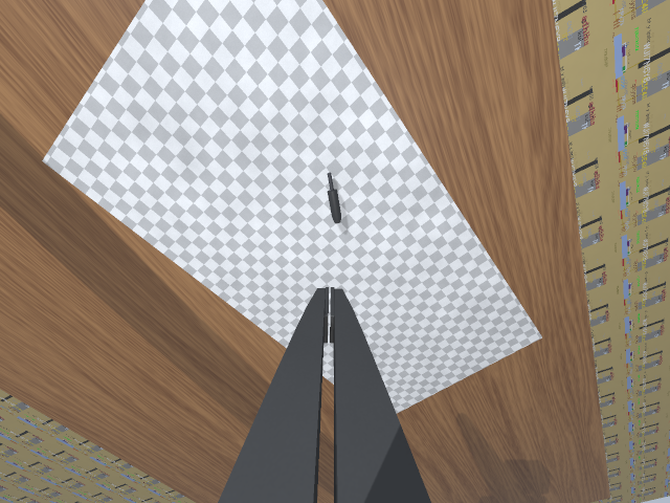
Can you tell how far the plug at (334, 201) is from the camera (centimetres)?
25.2cm
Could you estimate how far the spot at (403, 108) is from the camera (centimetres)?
22.8cm
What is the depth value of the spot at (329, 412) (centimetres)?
41.5cm
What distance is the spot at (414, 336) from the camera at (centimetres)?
34.7cm
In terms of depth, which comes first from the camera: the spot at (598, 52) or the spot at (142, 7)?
the spot at (142, 7)
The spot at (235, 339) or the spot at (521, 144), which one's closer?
the spot at (521, 144)
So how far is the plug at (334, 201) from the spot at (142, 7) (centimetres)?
21.7cm
